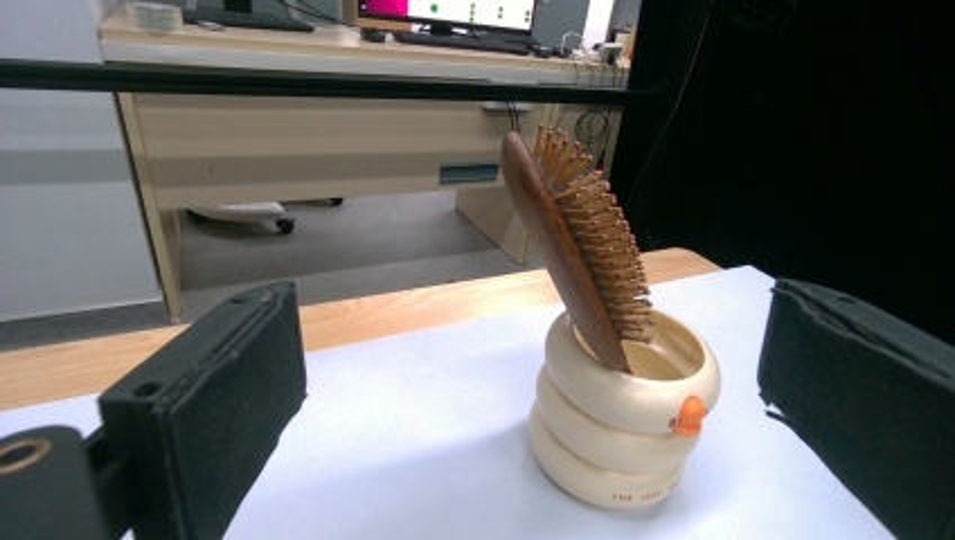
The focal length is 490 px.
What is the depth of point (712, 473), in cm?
33.1
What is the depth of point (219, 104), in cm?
118.2
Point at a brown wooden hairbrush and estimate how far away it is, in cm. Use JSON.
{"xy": [566, 201], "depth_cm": 20.5}
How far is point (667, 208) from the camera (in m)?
1.530
